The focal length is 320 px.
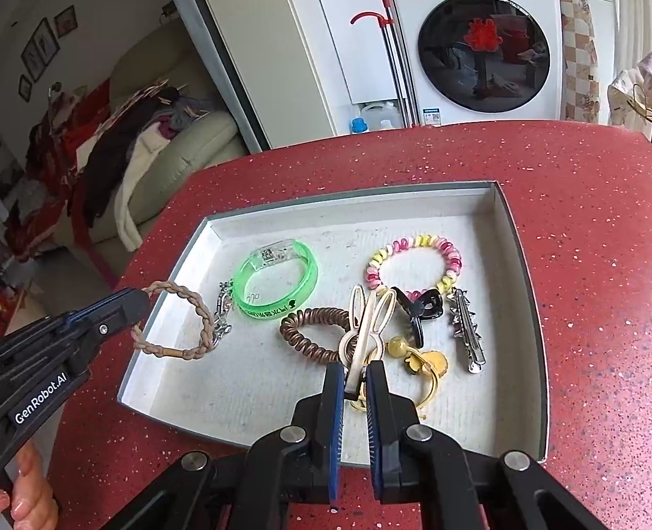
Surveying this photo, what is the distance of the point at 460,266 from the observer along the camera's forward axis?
0.219 metres

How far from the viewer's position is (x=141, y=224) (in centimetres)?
100.8

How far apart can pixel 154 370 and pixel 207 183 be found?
0.340 metres

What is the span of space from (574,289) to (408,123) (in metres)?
1.124

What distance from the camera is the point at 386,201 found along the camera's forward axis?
10.66 inches

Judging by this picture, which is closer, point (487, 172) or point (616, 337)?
point (616, 337)

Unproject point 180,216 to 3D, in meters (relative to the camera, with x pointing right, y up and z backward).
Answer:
(-0.220, 0.077, -0.447)

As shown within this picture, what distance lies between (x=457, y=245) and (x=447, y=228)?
0.072ft

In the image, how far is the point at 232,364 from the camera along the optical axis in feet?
0.759

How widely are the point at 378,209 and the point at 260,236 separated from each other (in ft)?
0.414

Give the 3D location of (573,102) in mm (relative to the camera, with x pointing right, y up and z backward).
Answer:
(978, 696, -887)

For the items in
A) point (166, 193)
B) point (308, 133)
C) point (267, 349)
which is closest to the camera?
point (267, 349)

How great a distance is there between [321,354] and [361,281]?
0.070 meters

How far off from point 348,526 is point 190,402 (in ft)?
0.499

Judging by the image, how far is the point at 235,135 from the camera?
114.7cm

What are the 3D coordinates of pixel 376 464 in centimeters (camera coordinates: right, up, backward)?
(1.1, -4.7, -6.5)

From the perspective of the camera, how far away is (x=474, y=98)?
1.019 meters

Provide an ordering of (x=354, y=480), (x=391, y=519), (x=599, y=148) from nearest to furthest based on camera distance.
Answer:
(x=391, y=519)
(x=354, y=480)
(x=599, y=148)

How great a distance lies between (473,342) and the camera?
17.7 centimetres

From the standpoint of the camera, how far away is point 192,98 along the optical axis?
1.127 meters

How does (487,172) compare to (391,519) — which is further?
(487,172)

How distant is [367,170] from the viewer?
0.358m

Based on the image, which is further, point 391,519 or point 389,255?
point 389,255
